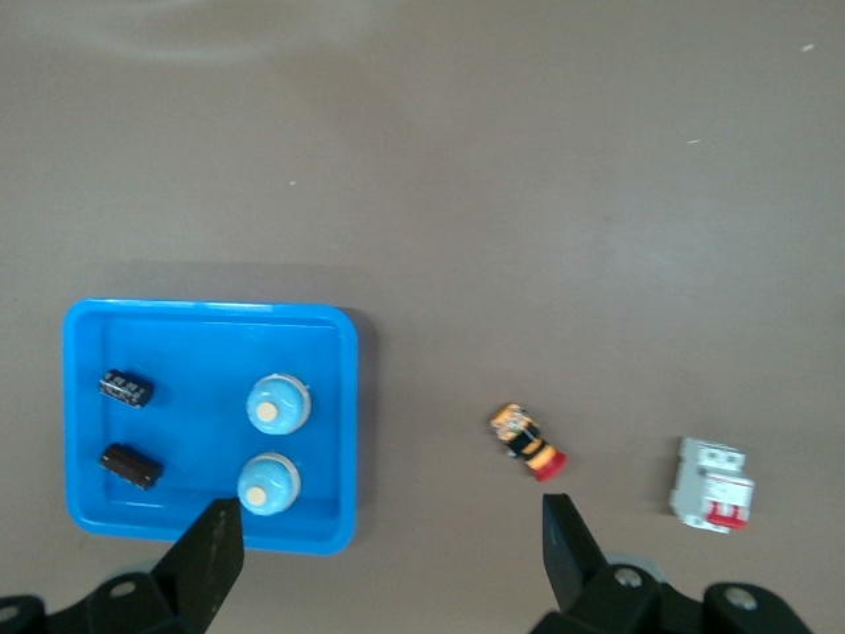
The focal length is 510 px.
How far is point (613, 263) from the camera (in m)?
0.507
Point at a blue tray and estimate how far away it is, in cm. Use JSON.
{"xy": [203, 353], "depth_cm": 56.3}
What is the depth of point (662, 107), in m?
0.492
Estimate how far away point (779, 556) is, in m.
0.505
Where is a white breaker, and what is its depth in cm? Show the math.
Location: (710, 495)
Edges: (676, 479), (751, 494)
Apparent span = sqrt((751 - 676)^2 + (494 - 479)^2) = 76 px
Physical span: about 6.7 cm
Depth = focal length * physical span / apparent span = 510 * 6.7 / 76 = 45.0 cm
